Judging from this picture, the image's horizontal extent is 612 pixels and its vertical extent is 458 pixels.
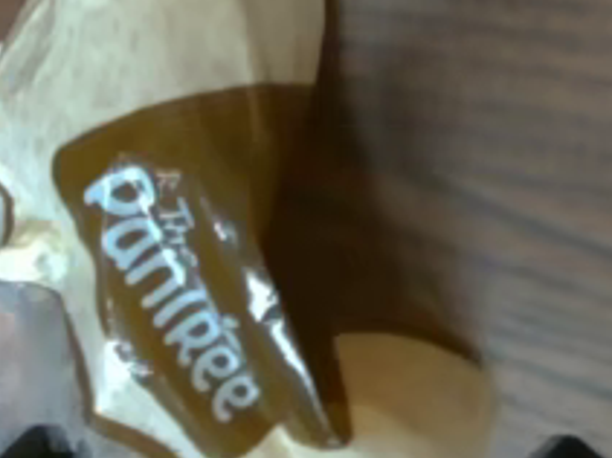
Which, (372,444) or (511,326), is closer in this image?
(372,444)

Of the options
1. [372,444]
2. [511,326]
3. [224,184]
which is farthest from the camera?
[511,326]

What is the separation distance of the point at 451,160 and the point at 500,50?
0.03 metres

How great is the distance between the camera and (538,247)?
19.5 cm

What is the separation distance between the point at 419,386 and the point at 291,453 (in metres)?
0.03

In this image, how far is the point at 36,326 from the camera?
8.12 inches

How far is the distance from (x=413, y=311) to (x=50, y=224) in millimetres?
80

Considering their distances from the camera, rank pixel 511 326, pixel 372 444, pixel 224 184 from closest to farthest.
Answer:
pixel 224 184, pixel 372 444, pixel 511 326

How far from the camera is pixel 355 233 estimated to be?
0.676 ft

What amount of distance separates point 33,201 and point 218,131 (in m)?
0.06

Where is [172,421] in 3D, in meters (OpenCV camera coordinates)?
(-0.025, 0.036, 0.181)

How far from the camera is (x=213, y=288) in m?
0.17

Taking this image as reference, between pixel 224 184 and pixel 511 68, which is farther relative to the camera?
pixel 511 68

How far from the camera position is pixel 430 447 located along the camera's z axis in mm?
192

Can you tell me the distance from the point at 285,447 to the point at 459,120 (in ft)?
0.24

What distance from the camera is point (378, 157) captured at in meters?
0.20

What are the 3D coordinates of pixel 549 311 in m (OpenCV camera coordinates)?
(0.052, 0.017, 0.200)

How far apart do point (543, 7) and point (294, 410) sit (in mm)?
89

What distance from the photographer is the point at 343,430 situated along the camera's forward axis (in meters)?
0.18

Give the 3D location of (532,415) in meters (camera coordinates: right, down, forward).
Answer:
(0.050, 0.041, 0.210)

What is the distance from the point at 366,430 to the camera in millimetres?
182

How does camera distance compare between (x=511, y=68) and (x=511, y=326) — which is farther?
(x=511, y=326)

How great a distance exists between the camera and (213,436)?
18.2 centimetres
